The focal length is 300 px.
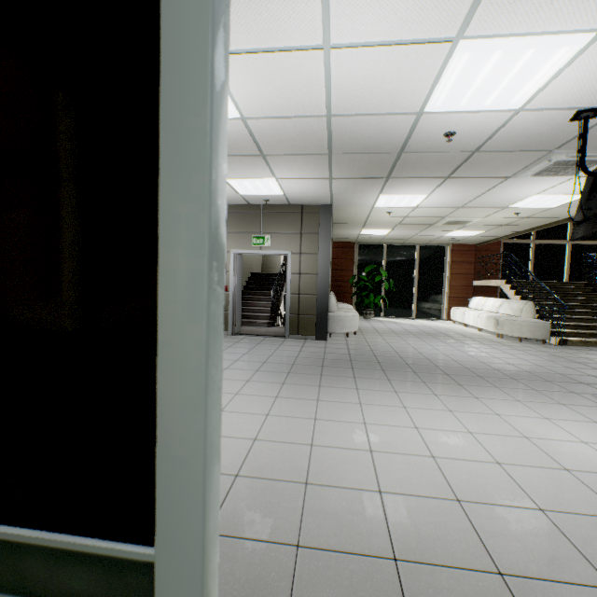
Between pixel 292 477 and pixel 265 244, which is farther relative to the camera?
pixel 265 244

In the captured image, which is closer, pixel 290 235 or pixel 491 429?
pixel 491 429

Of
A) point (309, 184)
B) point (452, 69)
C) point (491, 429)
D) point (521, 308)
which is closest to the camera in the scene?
point (452, 69)

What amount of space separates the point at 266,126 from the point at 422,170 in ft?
8.82

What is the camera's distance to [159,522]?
43cm

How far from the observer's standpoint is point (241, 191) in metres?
6.36

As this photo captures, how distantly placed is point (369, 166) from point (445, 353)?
4174 millimetres

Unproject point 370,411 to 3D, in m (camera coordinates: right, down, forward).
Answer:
(0.80, 1.25, 3.29)

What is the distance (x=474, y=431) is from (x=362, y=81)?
11.5ft

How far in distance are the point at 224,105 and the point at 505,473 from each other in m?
2.96

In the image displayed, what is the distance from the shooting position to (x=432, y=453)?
250 centimetres

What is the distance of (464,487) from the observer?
2088mm

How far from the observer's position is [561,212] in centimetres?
712

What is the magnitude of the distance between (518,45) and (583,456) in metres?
3.39

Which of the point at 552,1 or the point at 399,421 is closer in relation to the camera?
the point at 552,1

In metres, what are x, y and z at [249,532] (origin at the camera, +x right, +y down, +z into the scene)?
(-0.27, 1.30, 1.65)

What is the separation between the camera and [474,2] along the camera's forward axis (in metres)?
2.00

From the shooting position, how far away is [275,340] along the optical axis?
720 cm

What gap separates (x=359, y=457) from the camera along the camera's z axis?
2408mm

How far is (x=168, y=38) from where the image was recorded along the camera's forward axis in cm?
40

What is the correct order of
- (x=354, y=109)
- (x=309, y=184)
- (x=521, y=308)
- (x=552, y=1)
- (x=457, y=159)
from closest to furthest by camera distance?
(x=552, y=1), (x=354, y=109), (x=457, y=159), (x=309, y=184), (x=521, y=308)

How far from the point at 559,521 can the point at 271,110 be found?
13.8 ft

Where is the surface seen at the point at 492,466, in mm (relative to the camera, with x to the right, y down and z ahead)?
(1519, 1321, 2342)
